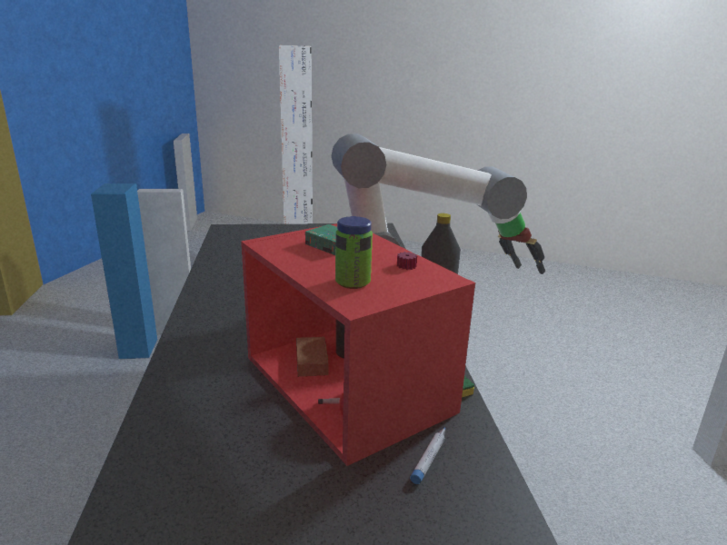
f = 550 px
Need to know if the spot at pixel <509, 188> is further from the camera than the gear seen at <406, 261>. (Y/N) Answer: Y
Need to know if the box seen at <312, 357> is further from the camera than the jar seen at <353, 252>. (Y/N) Answer: Y
Need to know if the spot at pixel <237, 316> is further from the camera than the marker seen at <428, 457>. (Y/N) Answer: Y
Need to know if the spot at pixel <726, 477> is further from the camera than the spot at pixel <436, 405>. (Y/N) Answer: Y
Need to know if the spot at pixel <350, 139> is further from the camera than the spot at pixel <406, 340>. (Y/N) Answer: Y
The spot at pixel <414, 372> is how far from the camera? (in metres) Answer: ~0.950 meters
The gear seen at <406, 261> from the box seen at <312, 357>, distance? (in metres) Answer: ~0.314 meters
